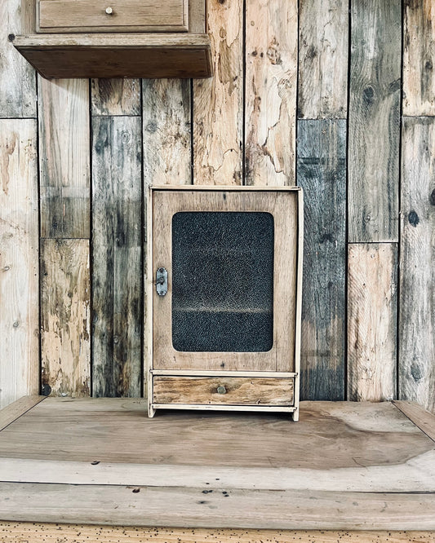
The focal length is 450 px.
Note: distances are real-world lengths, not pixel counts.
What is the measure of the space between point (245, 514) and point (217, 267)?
51 cm

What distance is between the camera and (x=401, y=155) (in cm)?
120

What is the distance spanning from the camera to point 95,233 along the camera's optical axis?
4.03 feet

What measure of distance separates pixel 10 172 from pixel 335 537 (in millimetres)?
1154

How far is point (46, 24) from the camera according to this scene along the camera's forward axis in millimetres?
961

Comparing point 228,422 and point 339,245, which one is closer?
point 228,422

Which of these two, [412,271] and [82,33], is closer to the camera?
[82,33]

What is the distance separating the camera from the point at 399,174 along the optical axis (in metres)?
1.21

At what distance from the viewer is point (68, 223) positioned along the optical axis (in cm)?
123

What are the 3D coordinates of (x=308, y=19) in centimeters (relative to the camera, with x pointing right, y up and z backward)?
(24, 67, -119)

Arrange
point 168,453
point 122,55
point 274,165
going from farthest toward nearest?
point 274,165 > point 122,55 > point 168,453

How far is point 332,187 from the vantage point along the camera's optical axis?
1.21 m

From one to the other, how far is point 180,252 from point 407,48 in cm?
83

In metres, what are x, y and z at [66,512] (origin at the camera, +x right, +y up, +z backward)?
(-0.23, -0.37, -0.68)

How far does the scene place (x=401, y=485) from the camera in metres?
0.75

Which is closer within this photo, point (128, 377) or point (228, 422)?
point (228, 422)

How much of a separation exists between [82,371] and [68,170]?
0.56 metres

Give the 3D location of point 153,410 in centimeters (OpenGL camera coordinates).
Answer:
(-15, -33, -104)

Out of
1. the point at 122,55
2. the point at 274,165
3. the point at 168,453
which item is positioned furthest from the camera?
the point at 274,165

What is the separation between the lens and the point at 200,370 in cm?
102

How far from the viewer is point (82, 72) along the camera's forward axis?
1145mm

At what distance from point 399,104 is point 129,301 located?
904 millimetres

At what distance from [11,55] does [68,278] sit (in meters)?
0.63
